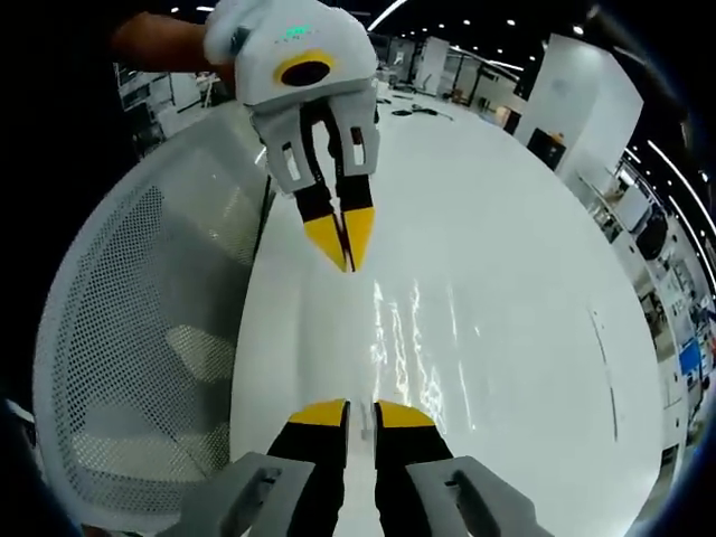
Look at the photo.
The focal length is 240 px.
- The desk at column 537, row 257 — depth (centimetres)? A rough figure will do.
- The camera is 34 cm from the desk at column 537, row 257.
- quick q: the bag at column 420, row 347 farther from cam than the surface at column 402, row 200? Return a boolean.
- False
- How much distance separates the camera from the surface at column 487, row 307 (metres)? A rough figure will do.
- Looks like 0.26 m.
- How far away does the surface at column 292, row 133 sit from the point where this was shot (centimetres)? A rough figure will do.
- Estimated at 12 cm.
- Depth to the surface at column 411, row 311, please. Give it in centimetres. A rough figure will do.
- The camera is 24 cm from the surface at column 411, row 311.
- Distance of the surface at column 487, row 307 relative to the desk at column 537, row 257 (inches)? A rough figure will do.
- It's about 8 in.
